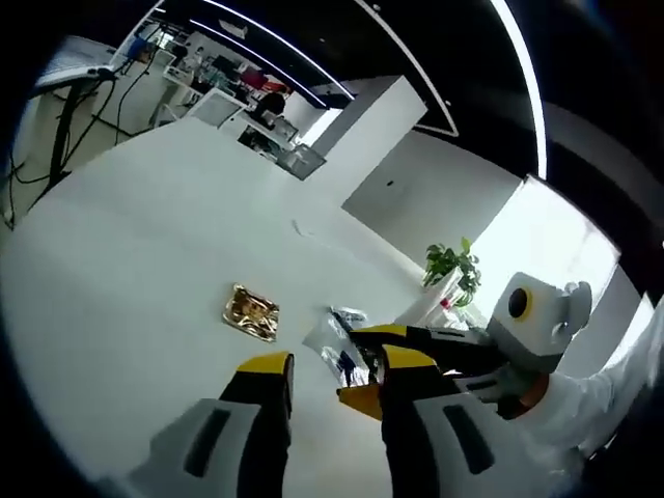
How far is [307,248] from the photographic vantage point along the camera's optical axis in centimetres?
46.6

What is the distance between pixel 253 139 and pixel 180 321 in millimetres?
2604

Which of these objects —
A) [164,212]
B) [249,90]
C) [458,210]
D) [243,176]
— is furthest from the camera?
[249,90]

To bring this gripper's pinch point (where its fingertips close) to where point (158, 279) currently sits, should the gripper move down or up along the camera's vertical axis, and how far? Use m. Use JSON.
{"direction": "up", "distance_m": 0.021}

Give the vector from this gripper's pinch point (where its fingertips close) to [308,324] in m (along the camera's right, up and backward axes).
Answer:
(-0.034, -0.049, -0.151)

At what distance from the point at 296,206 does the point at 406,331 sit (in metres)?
0.548

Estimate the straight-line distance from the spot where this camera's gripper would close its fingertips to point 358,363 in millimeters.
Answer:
46

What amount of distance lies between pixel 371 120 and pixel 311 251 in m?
2.759

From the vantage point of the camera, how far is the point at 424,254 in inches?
107.47

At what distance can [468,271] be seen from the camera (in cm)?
99.5

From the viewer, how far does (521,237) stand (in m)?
1.935

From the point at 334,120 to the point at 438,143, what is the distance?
180.4 cm

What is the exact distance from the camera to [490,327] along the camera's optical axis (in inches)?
5.98

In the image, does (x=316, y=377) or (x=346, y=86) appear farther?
(x=346, y=86)

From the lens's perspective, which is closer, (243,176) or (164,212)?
(164,212)

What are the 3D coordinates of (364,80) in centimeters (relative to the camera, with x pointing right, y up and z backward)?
(57.3, 345.6, -349.8)

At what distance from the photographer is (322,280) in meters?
0.399

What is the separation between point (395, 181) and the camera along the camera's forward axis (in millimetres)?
3482

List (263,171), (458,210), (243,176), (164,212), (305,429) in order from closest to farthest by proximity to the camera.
(305,429) < (164,212) < (243,176) < (263,171) < (458,210)

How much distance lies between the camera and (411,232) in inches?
116.85

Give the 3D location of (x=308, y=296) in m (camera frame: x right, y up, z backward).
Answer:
(-0.043, -0.072, -0.329)

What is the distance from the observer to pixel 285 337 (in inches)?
9.04

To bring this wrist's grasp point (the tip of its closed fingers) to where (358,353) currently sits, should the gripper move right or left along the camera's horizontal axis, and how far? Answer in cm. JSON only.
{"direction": "right", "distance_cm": 2.0}

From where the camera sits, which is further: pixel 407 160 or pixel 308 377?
pixel 407 160

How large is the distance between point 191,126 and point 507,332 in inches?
35.92

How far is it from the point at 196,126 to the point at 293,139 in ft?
10.366

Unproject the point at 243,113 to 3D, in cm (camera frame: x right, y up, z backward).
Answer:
(-119.7, 173.3, -223.3)
